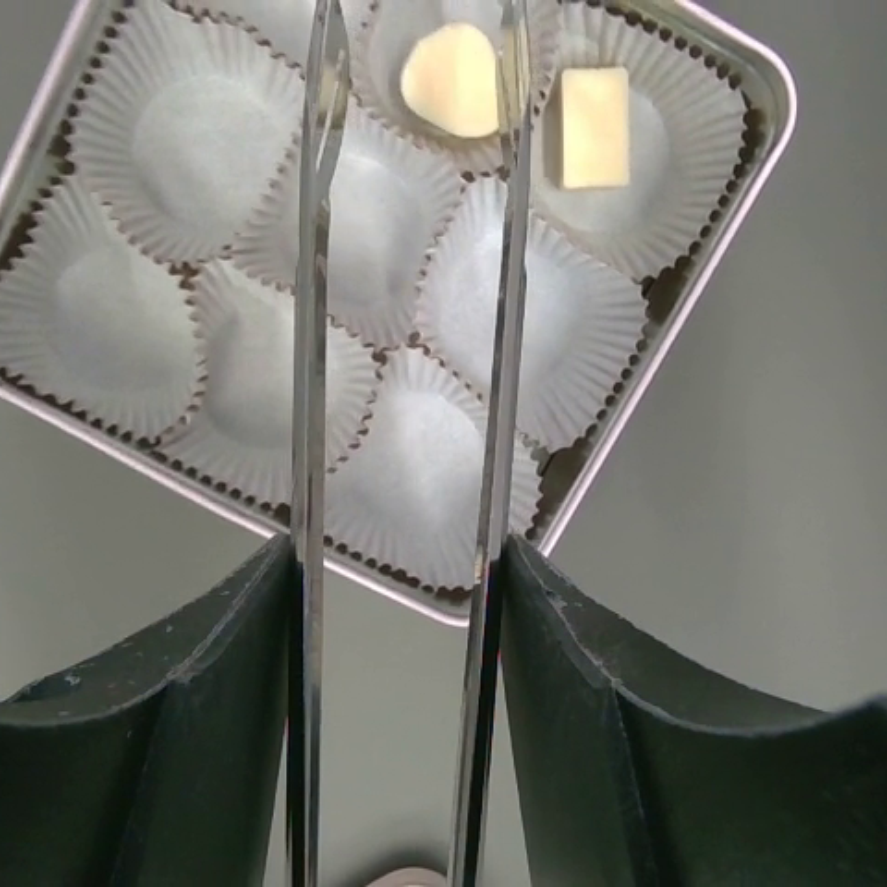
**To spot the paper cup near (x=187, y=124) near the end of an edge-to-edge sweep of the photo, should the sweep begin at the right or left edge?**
right

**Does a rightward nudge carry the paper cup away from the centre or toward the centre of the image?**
toward the centre

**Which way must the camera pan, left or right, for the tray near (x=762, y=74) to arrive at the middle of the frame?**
right

